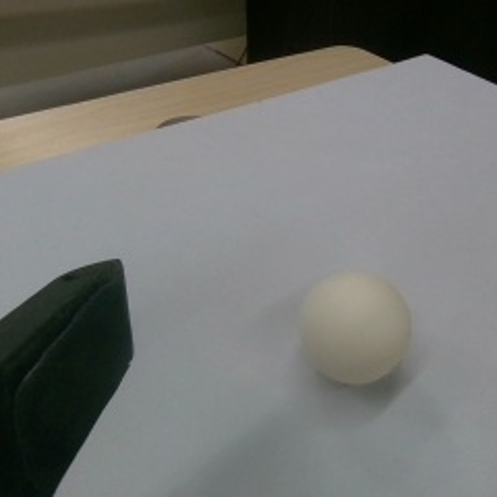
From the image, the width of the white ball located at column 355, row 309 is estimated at 4 cm.
